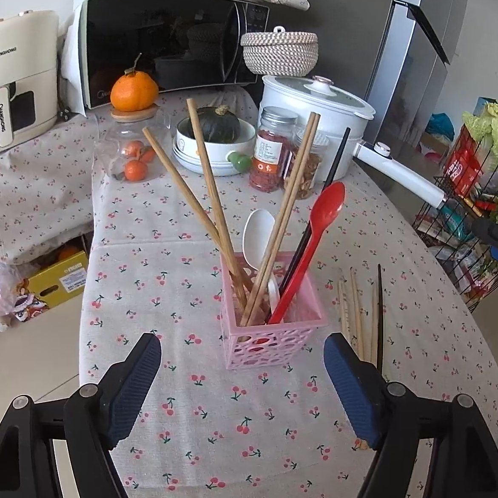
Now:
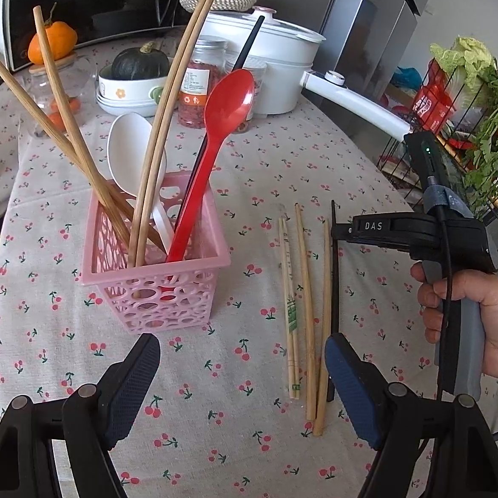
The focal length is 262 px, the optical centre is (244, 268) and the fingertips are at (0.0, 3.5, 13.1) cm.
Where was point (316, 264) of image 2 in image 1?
[366, 319]
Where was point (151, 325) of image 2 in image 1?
[247, 363]
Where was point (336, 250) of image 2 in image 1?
[381, 307]
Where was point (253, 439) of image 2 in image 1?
[317, 451]
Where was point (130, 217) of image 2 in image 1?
[248, 282]
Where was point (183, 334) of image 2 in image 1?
[268, 370]
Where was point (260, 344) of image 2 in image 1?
[325, 379]
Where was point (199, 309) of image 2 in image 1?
[288, 353]
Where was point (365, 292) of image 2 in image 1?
[402, 341]
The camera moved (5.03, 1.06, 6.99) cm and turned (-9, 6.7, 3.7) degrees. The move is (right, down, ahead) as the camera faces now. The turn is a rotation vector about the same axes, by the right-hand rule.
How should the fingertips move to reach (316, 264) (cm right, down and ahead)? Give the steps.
Match in image 1: (366, 319)
Lens distortion: too large to triangulate
Depth ≈ 27.1 cm
Right of the camera ≈ 7.7 cm
Down from the camera ≈ -0.4 cm
Offset = (right, down, depth) - fingertips = (7.7, -0.4, 27.1) - (0.0, 3.5, 13.1) = (7.7, -3.9, 14.0) cm
If I closed now, would that point be between the fingertips? no
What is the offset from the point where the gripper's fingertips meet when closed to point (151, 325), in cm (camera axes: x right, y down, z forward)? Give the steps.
Match in image 1: (247, 363)
Lens distortion: too large to triangulate
Depth ≈ 19.0 cm
Right of the camera ≈ -7.2 cm
Down from the camera ≈ 4.4 cm
Offset = (right, down, depth) - fingertips = (-7.2, 4.4, 19.0) - (0.0, 3.5, 13.1) = (-7.2, 0.9, 5.9) cm
If I closed now, would that point be between the fingertips? no
